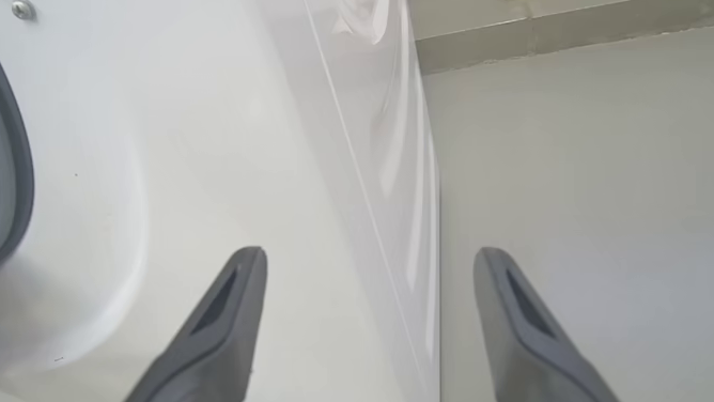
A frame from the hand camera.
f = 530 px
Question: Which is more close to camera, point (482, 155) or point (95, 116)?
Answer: It's point (95, 116).

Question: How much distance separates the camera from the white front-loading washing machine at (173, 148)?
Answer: The white front-loading washing machine at (173, 148) sits about 20.5cm away.

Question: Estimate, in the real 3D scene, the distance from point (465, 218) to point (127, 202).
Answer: About 47.0cm apart.

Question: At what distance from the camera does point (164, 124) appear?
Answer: It's 19.7cm away.

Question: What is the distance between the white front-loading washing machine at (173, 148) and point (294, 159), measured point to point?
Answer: Looks like 4.8cm.

